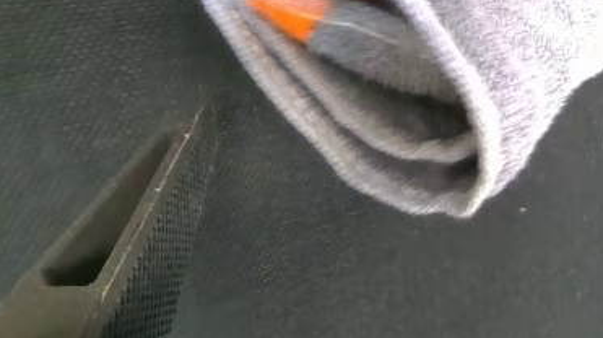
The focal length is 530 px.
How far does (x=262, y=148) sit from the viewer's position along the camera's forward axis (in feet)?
0.524

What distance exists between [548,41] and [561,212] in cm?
12.4

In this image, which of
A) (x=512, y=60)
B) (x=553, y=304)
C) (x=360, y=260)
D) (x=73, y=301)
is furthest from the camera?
(x=553, y=304)

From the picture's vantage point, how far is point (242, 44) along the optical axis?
124 mm

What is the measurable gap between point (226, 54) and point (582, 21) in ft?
0.314

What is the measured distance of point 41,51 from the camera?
133 mm

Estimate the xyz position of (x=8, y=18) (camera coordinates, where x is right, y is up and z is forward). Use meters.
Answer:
(-0.067, 0.035, 0.129)

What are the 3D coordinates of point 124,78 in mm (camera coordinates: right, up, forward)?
(-45, 24, 141)

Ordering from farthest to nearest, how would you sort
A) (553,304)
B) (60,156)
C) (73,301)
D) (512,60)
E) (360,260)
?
(553,304), (360,260), (60,156), (512,60), (73,301)

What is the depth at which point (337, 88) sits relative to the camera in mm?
120

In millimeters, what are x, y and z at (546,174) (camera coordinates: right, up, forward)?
(102, -3, 208)

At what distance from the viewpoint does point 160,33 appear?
141 millimetres

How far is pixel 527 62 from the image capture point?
0.362ft

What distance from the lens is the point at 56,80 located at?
0.135 m

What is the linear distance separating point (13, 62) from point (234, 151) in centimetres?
5.8

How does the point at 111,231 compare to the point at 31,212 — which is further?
the point at 31,212

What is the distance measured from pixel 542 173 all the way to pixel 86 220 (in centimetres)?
17.7

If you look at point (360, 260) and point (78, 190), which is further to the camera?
point (360, 260)

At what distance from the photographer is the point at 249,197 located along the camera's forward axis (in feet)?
0.531

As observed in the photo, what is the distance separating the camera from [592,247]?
230 millimetres

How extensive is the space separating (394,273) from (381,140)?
0.289ft

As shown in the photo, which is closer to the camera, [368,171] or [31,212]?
[368,171]

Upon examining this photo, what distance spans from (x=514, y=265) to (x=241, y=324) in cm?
11.6
